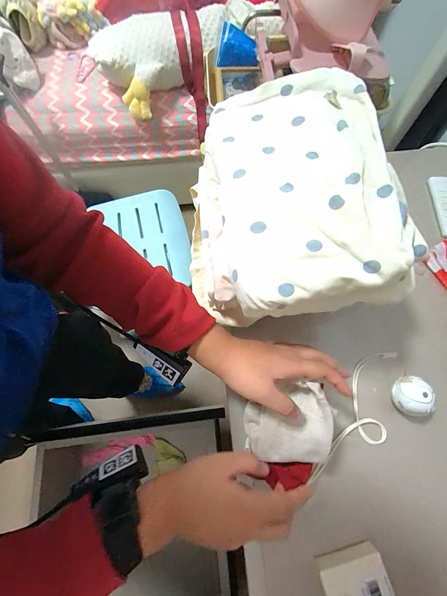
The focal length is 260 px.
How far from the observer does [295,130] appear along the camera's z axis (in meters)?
0.308

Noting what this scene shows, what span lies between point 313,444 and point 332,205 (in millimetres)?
255

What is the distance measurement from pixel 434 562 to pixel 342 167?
57.8 cm

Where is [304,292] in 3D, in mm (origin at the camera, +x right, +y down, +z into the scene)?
(76, -5, 247)

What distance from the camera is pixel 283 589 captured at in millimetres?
308

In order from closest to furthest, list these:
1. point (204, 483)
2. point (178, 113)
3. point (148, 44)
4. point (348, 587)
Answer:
point (204, 483)
point (348, 587)
point (148, 44)
point (178, 113)

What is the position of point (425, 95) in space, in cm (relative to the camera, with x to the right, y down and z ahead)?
(48.4, -48.6, 63.0)

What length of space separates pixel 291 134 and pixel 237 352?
25.9 cm

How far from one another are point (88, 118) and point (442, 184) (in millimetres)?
1120

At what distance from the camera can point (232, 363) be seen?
0.898 ft

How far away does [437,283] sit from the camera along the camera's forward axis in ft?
1.412

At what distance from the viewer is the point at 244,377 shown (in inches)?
10.58

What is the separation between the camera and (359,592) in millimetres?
281

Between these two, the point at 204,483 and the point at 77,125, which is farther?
the point at 77,125

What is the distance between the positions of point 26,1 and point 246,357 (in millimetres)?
1523

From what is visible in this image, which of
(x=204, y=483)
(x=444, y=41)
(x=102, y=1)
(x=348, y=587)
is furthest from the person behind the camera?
(x=102, y=1)

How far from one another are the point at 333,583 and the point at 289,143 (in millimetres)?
485

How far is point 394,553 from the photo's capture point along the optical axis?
0.420m

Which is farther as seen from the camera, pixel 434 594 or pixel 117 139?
pixel 117 139

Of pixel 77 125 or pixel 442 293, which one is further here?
pixel 77 125

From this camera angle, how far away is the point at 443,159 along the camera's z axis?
527 mm

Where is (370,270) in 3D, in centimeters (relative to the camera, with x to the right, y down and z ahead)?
(13.5, -2.5, 24.1)

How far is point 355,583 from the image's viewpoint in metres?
0.283
